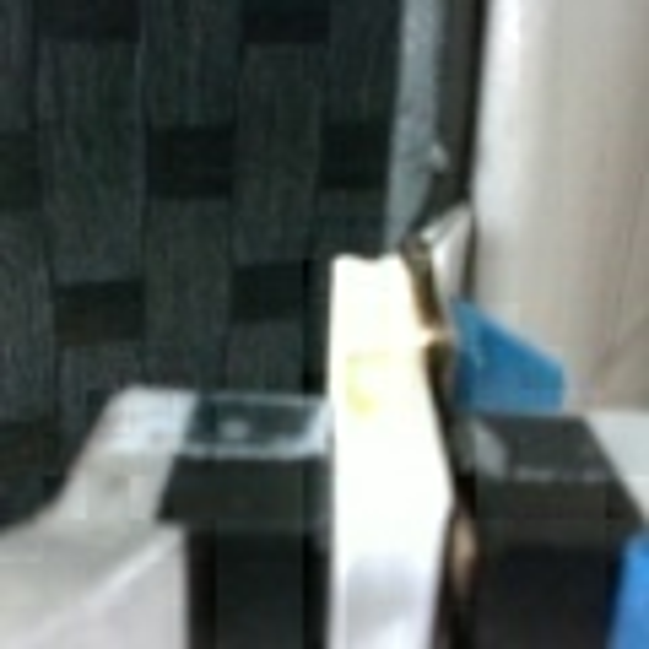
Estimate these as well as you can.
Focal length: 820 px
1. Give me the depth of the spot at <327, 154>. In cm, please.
Around 34.3 cm
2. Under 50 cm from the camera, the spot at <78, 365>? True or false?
True
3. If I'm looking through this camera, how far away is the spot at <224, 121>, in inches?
Around 12.5 in
